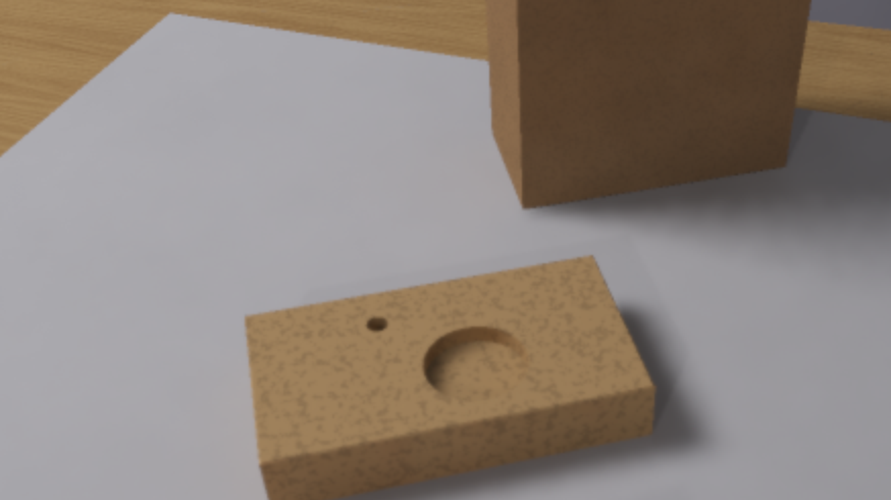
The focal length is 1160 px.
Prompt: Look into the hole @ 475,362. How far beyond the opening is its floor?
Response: 5 millimetres

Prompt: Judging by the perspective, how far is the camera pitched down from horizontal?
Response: 38°

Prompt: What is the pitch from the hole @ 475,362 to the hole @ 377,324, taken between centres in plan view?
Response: 32 millimetres

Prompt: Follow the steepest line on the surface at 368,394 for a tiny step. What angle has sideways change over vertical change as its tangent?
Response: 90°

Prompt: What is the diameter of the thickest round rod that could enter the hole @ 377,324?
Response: 6 millimetres

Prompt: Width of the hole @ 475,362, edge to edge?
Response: 28 millimetres

